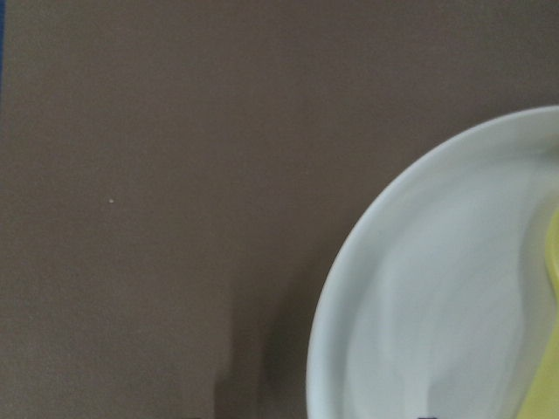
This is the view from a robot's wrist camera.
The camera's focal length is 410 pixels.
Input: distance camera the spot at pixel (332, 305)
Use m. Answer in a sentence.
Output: In this image, the depth of the spot at pixel (332, 305) is roughly 0.138m.
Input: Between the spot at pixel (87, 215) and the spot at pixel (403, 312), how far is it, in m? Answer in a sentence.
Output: As the crow flies, the spot at pixel (403, 312) to the spot at pixel (87, 215) is 0.123m.
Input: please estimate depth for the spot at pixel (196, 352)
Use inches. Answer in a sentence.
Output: The distance from the camera to the spot at pixel (196, 352) is 6.0in.
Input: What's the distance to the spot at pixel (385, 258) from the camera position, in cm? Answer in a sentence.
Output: The spot at pixel (385, 258) appears at a camera distance of 14.8cm.
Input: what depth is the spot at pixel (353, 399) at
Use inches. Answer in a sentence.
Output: The z-distance from the camera to the spot at pixel (353, 399) is 5.8in.
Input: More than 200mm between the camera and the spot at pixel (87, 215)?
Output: no
